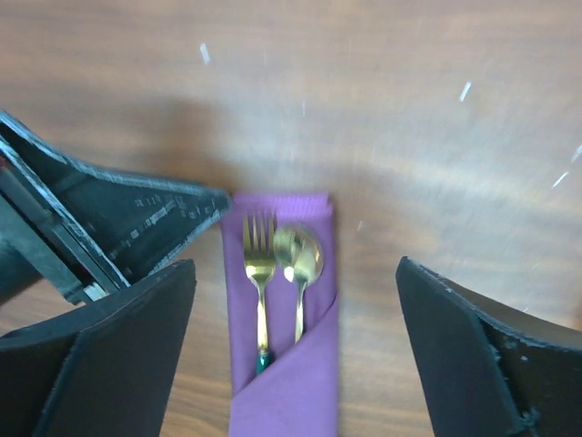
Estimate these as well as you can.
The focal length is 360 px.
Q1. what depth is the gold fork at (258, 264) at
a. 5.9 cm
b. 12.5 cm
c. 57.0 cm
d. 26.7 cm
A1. d.

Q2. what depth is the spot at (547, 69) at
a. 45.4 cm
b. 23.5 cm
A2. b.

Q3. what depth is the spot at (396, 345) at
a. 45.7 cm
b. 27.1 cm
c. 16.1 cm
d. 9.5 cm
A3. b.

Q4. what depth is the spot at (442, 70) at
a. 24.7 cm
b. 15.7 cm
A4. a.

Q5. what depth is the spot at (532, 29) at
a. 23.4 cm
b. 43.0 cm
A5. a.

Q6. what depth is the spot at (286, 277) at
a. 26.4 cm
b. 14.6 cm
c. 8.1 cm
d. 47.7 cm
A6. a.

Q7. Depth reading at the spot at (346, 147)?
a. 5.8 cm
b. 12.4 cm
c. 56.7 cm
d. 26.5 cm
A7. d.

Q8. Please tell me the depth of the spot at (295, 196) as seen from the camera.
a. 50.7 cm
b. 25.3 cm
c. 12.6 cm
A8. b.

